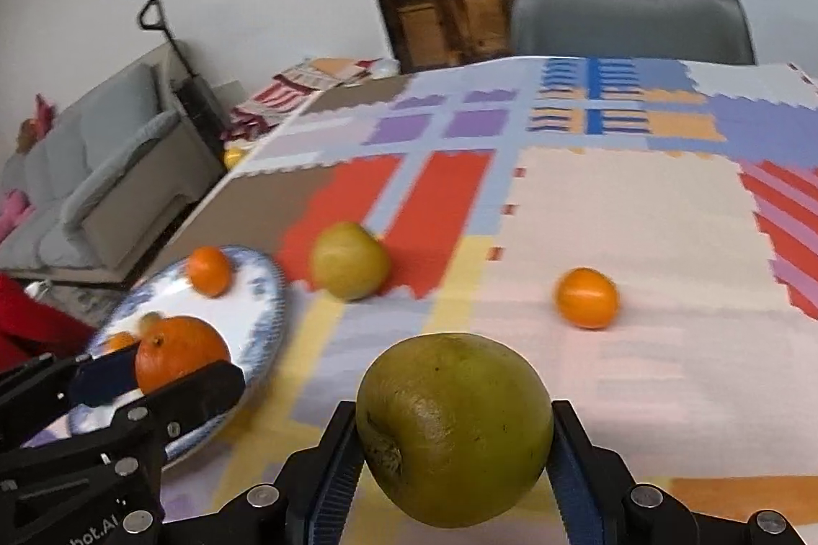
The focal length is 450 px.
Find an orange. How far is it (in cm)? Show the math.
Position in the image: (584, 294)
Opposite edges: (558, 281), (615, 315)
Size in pixels = √((615 - 558)² + (315 - 281)²) = 66 px
Actual size ≈ 3.5 cm
Depth = focal length × actual size / size in pixels = 450 × 3.5 / 66 = 23.9 cm
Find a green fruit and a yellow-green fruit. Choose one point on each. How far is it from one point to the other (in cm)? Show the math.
Green fruit: at (348, 259), depth ≈ 25.8 cm
Yellow-green fruit: at (452, 412), depth ≈ 8.9 cm
Gap across the image ≈ 7.6 cm
Depth gap = 25.8 - 8.9 = 16.9 cm
Distance = √(gap across the image² + depth gap²) = √(7.6² + 16.9²) = 18.5 cm
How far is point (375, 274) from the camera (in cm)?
26.8
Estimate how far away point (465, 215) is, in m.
0.325
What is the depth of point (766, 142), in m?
0.325
